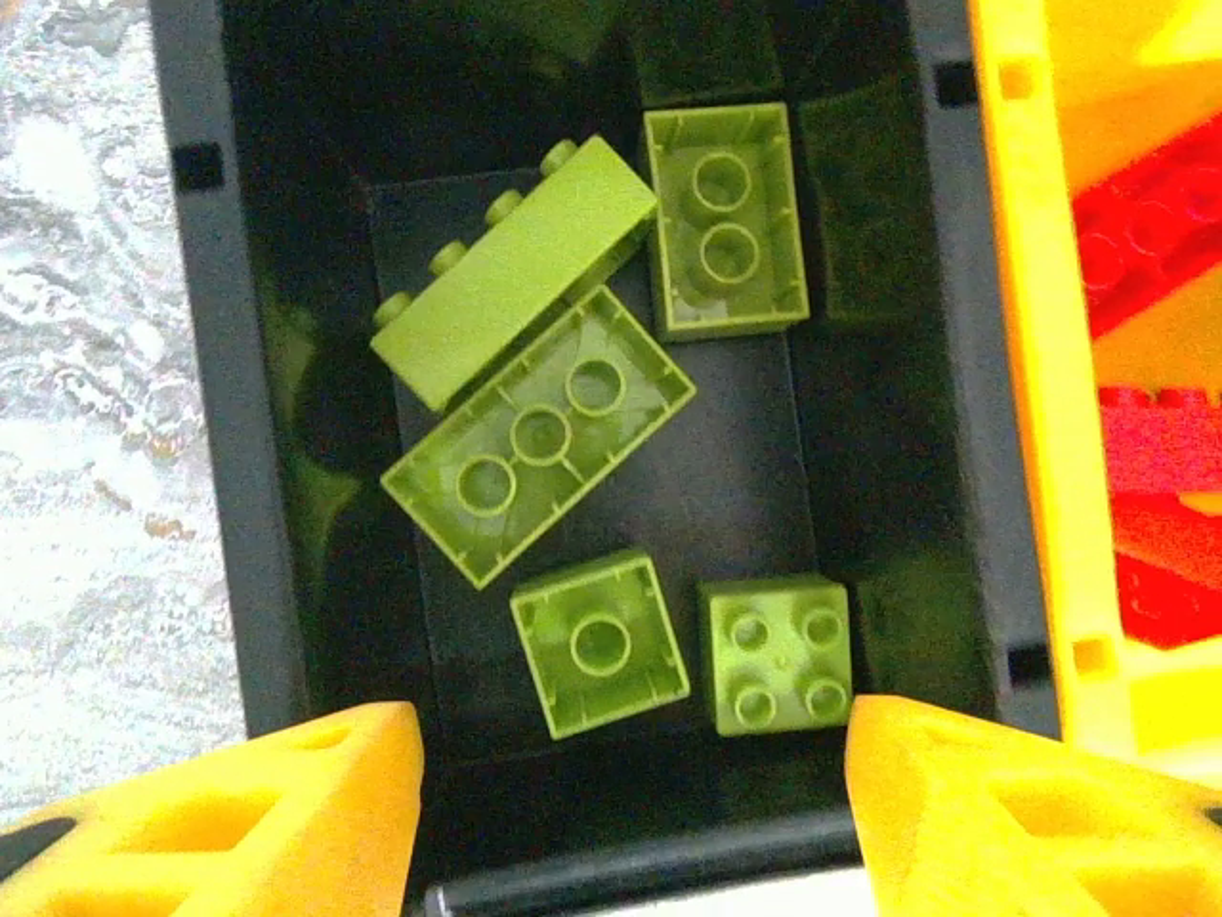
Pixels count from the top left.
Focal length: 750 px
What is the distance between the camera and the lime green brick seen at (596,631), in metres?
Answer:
Approximately 0.167 metres
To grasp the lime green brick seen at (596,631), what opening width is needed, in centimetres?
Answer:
Approximately 3.2 centimetres
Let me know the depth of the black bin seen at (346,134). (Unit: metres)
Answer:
Approximately 0.150 metres
